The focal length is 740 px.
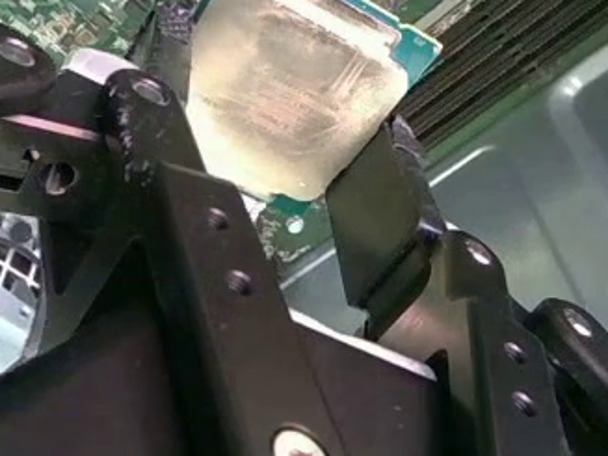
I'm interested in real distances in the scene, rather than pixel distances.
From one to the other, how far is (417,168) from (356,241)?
0.02 metres

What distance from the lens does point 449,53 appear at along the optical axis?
27.7 centimetres

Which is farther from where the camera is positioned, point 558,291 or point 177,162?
point 558,291

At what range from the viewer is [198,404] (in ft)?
0.22

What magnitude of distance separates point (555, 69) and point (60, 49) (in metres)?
0.19

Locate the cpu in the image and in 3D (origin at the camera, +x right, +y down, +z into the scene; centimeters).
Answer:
(274, 103), at (-0.6, -2.5, 14.4)

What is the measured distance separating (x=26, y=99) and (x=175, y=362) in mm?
46

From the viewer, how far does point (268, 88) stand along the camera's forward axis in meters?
0.14

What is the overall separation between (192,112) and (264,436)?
0.09 meters

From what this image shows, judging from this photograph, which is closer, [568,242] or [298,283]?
[568,242]

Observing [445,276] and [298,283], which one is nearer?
[445,276]

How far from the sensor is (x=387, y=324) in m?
0.12

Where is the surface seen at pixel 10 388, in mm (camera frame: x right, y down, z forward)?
(-26, 14, 64)

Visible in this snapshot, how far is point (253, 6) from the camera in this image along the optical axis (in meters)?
0.13

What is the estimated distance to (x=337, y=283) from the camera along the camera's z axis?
320mm

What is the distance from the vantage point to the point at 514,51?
27.9 cm

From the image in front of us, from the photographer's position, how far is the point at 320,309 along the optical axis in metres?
0.32

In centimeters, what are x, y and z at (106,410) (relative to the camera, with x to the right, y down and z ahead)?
(-1.8, 1.6, 6.6)
